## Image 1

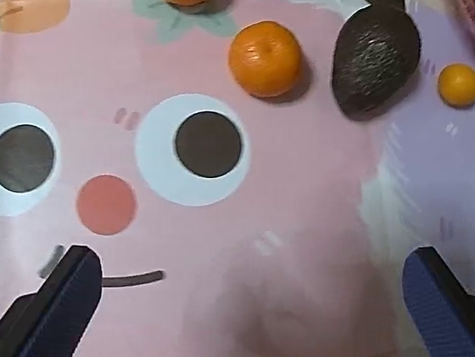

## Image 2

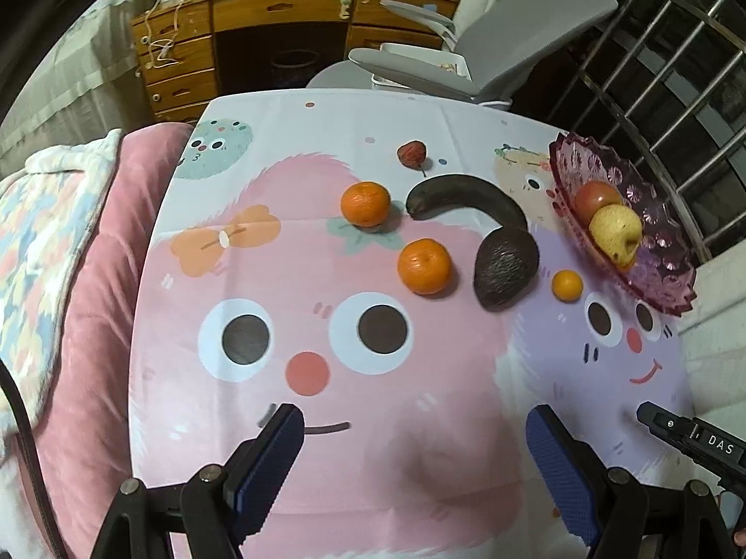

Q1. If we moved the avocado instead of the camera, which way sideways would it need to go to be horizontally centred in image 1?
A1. Left.

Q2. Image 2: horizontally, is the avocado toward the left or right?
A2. Right.

